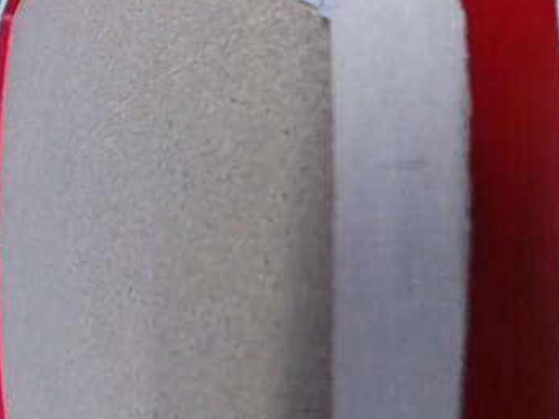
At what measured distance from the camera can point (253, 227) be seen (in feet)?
0.350

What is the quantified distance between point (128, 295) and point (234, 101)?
6.4 centimetres

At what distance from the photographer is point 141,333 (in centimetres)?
13.9

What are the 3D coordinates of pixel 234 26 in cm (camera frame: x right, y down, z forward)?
(-1.0, -4.0, 11.6)

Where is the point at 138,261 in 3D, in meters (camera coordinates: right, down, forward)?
(-0.037, 0.013, 0.142)

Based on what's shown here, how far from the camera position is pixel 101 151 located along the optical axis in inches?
6.63

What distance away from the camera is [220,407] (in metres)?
0.110

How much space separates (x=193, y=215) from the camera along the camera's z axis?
0.405ft

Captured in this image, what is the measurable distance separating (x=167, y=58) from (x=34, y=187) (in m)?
0.121

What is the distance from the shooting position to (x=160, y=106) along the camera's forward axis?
0.140 metres

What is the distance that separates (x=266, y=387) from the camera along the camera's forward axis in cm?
9.9

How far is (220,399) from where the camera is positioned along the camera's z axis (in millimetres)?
110

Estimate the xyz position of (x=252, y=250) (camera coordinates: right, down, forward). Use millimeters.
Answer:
(-5, 8, 106)

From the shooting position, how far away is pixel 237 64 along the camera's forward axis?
4.51 inches
